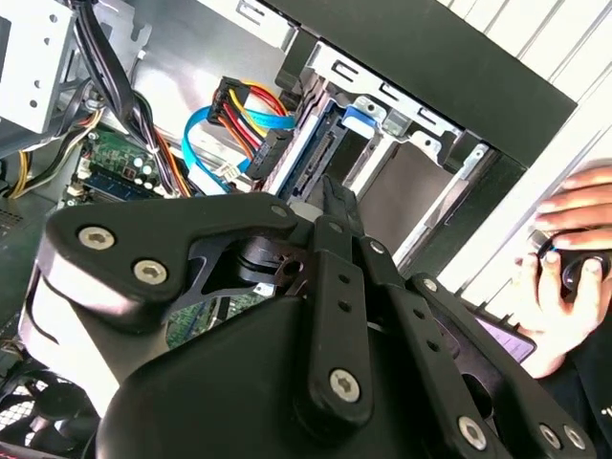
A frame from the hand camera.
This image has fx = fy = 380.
1. What's the camera's distance to the point at (481, 102) in inches? A rough figure will do.
approximately 7 in
2. Please estimate how far the point at (220, 43) lies from the point at (442, 179). Give it in inches. A rough figure will do.
approximately 8 in
3. Depth to the point at (117, 245), please. Give it in inches. A rough figure will do.
approximately 3 in
4. What depth would a depth sensor at the camera report for the point at (442, 179) in inches? A rough figure will do.
approximately 9 in
5. Which is closer: the point at (589, 72), the point at (578, 348)?
the point at (589, 72)
6. Estimate depth: the point at (537, 277). Give it in inches. A rough figure will do.
approximately 16 in
7. Could you check if the point at (220, 43) is closer to the camera than 30 in?
yes
